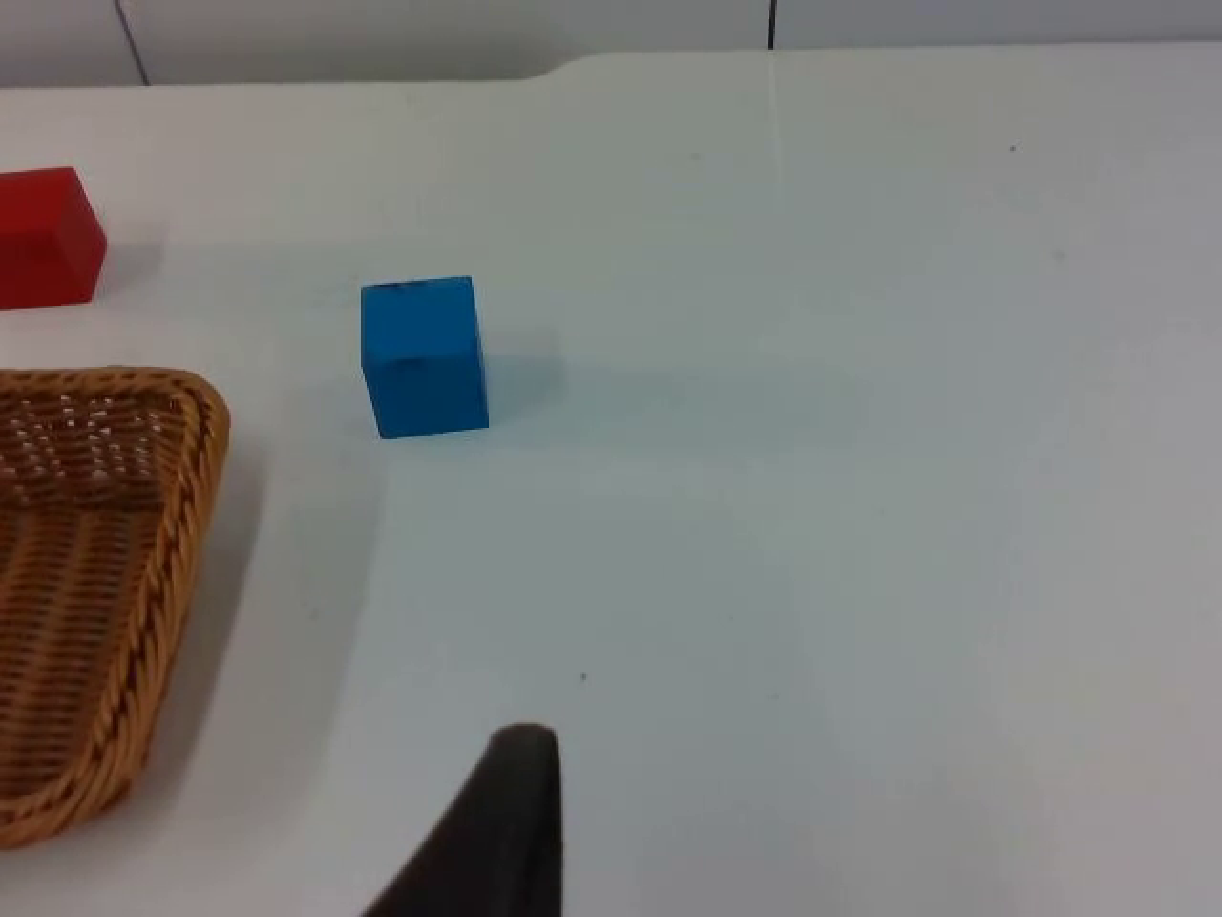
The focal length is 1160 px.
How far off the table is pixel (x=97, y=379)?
0.066 m
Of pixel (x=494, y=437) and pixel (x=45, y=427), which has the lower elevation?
Pixel (x=494, y=437)
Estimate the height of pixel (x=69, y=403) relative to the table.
0.061 m
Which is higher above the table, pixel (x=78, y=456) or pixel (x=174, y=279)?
Pixel (x=78, y=456)
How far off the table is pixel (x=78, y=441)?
0.043 m
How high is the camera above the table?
0.385 m
